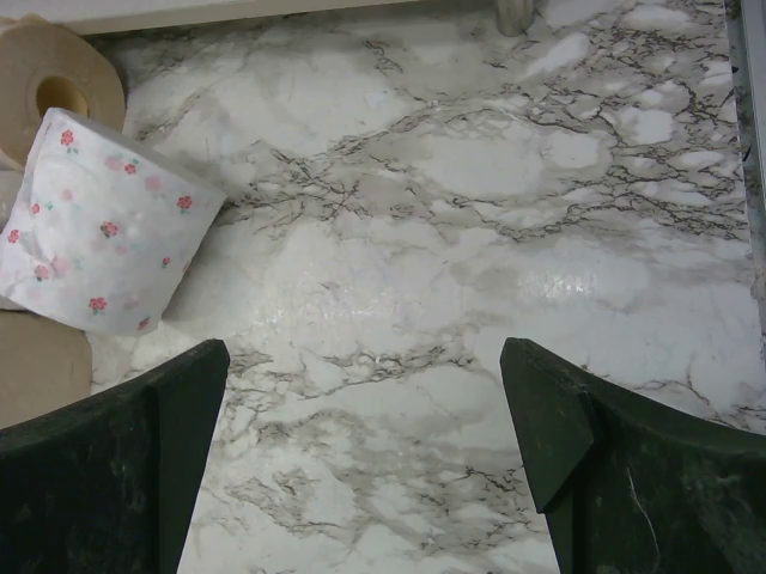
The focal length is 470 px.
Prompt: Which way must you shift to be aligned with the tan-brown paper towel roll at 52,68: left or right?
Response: Left, judging by the image.

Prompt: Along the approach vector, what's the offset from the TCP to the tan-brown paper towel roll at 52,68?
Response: 26.6 centimetres.

